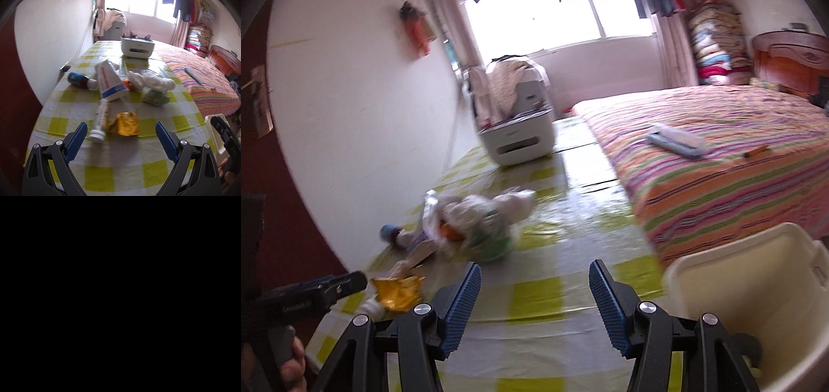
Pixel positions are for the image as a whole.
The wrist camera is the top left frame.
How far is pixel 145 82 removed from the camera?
25.6cm

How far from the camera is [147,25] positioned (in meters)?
1.943

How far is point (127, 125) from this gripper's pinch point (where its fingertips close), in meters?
0.059

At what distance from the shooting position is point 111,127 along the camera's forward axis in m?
0.187

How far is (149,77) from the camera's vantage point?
24.6 centimetres

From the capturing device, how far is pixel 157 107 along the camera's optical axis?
26.0 cm

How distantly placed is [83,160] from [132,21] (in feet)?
9.370

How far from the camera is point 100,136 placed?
16.1 cm

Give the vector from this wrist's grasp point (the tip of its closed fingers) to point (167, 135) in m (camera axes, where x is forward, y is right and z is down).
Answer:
(-0.050, 0.048, 0.003)

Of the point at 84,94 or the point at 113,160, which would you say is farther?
the point at 84,94

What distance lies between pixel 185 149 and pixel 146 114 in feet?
0.605

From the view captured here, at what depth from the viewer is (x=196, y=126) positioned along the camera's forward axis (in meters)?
0.212

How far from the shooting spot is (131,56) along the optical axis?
0.508 m

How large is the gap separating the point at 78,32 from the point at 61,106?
98.8cm

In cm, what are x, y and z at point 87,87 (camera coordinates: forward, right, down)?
(27.7, -10.5, -3.7)

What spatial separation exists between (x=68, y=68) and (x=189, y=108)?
810 millimetres

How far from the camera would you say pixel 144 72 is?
14.40 inches

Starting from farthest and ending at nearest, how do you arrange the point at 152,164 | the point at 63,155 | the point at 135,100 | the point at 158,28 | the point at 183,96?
the point at 158,28, the point at 183,96, the point at 135,100, the point at 152,164, the point at 63,155

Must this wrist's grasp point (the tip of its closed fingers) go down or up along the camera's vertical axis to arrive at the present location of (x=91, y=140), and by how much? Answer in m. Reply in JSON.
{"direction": "down", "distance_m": 0.048}

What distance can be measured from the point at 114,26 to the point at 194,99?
2.041m

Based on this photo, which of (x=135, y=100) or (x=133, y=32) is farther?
(x=133, y=32)

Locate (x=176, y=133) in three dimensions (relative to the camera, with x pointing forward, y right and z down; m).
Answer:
(0.200, 0.143, 0.089)

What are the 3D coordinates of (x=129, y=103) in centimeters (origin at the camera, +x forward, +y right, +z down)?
(26.2, 2.4, 1.4)

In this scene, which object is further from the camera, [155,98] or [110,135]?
[155,98]

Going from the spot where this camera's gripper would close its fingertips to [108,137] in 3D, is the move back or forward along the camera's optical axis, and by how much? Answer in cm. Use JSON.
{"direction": "forward", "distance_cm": 5.8}

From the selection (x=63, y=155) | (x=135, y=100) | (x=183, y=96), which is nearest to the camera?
(x=63, y=155)

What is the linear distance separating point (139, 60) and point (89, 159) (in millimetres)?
516
